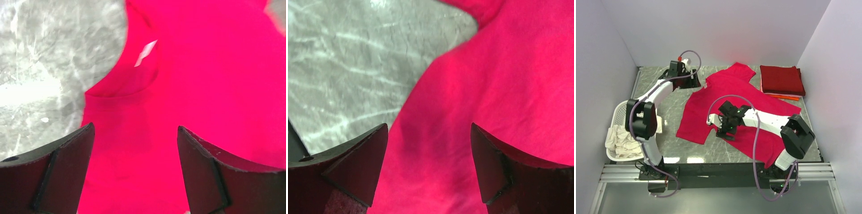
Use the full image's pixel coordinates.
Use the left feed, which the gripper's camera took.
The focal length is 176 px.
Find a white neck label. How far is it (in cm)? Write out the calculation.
Position in the image: (145, 53)
Endpoints: (136, 66), (152, 41)
Span in pixels = sqrt((152 - 136)**2 + (66 - 41)**2) = 30 px
Actual span ~ 4.6 cm
Distance from the camera = focal length * actual span / span in pixels = 176 * 4.6 / 30 = 27.0 cm
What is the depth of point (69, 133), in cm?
24.0
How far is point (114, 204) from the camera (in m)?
0.27
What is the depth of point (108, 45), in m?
0.25
